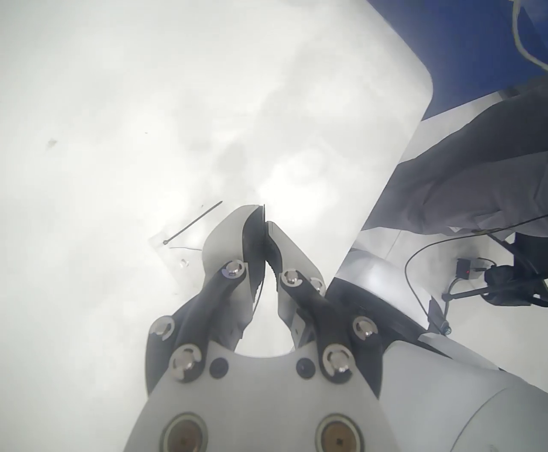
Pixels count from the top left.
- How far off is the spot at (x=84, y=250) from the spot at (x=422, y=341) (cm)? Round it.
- approximately 62cm
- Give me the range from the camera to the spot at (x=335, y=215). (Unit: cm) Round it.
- approximately 32cm
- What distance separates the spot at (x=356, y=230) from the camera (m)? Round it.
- approximately 0.33m
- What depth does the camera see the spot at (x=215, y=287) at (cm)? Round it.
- approximately 8cm
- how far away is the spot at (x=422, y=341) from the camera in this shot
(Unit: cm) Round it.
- approximately 42cm
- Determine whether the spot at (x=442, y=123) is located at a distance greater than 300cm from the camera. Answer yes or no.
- no
